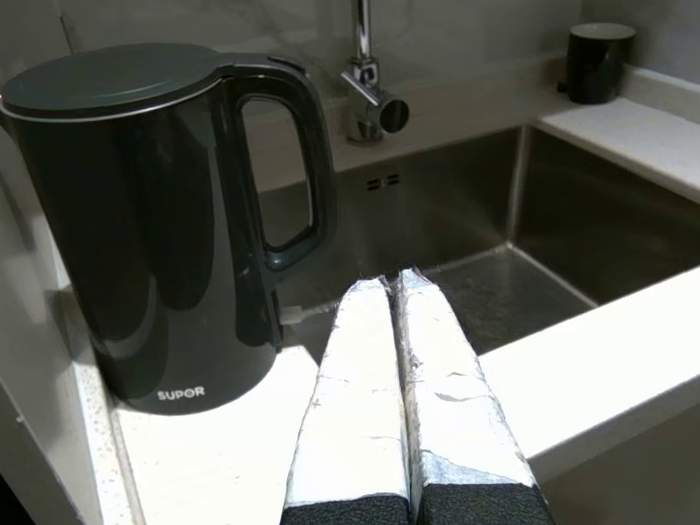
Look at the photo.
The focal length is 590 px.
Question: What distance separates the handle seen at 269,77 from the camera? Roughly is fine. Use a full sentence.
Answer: The z-distance from the camera to the handle seen at 269,77 is 342 mm.

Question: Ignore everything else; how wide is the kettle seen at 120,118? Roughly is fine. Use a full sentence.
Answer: The estimated width of the kettle seen at 120,118 is 179 mm.

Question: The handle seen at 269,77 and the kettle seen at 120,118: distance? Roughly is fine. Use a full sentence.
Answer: The real-world distance between the handle seen at 269,77 and the kettle seen at 120,118 is approximately 92 mm.

